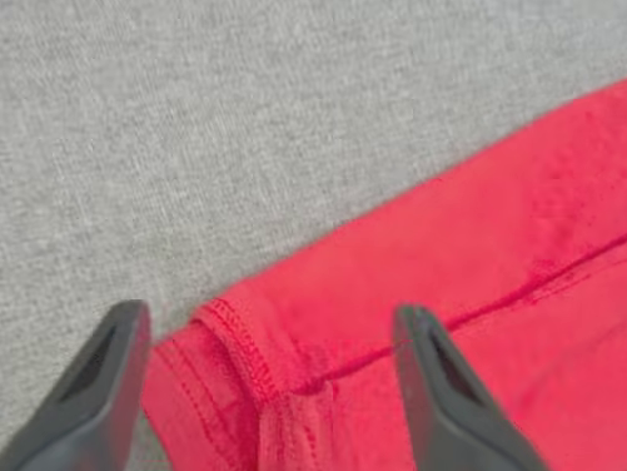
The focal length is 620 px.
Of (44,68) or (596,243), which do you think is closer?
(44,68)

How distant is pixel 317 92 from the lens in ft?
0.71

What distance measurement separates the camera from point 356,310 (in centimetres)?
19.4

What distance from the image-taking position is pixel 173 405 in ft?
0.54

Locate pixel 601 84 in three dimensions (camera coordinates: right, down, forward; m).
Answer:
(0.115, -0.060, 0.263)

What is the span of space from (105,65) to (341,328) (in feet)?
0.37

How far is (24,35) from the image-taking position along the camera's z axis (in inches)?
7.33

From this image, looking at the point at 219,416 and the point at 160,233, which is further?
the point at 160,233

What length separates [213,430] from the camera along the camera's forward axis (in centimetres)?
16.6

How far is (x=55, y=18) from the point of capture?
190mm

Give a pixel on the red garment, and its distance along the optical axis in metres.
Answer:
(580, 236), 0.231 metres

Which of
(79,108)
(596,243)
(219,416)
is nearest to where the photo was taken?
(219,416)

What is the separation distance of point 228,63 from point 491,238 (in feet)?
0.35

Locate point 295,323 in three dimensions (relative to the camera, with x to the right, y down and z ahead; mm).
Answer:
(-5, 27, 185)

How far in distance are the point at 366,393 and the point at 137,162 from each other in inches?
3.97

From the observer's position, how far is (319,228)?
210 millimetres

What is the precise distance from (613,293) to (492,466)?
0.572ft

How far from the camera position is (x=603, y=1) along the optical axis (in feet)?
0.89
